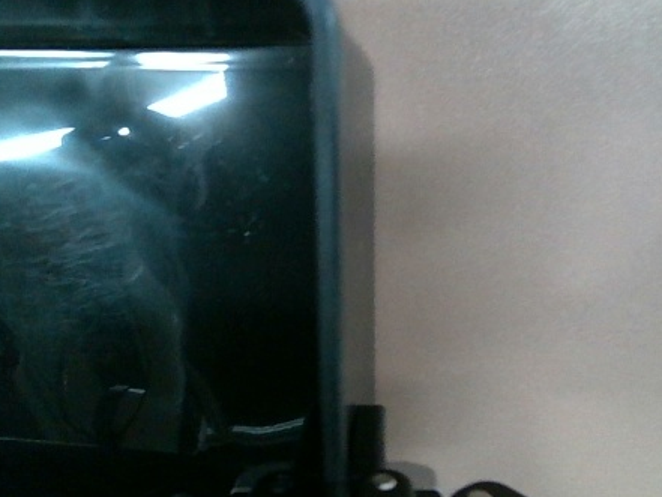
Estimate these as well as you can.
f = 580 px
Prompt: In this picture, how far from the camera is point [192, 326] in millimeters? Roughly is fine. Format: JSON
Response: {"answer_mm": 211}

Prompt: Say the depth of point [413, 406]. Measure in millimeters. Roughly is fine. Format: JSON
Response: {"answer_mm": 212}

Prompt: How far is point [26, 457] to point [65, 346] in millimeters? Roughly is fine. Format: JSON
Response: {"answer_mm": 52}

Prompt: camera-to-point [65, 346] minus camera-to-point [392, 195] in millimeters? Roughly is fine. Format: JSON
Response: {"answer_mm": 31}

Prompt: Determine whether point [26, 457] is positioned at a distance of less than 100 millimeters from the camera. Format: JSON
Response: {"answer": false}

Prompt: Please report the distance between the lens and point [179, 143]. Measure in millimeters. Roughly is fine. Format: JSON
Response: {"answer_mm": 191}

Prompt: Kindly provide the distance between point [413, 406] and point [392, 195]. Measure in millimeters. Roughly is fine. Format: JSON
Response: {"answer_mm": 78}

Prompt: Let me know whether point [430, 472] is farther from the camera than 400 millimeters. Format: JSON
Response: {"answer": false}

